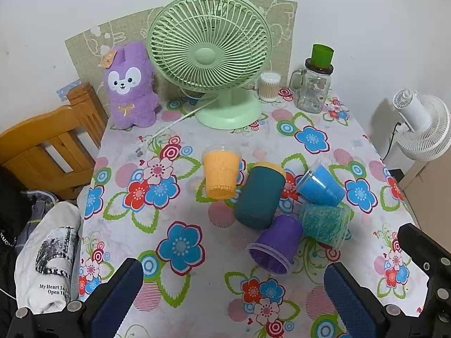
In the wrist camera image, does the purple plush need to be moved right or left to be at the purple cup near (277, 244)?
right
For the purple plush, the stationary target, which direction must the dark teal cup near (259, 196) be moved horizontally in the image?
left
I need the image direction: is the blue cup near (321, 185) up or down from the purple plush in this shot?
down
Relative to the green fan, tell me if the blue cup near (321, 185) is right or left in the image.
right
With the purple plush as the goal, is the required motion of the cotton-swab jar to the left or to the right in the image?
left
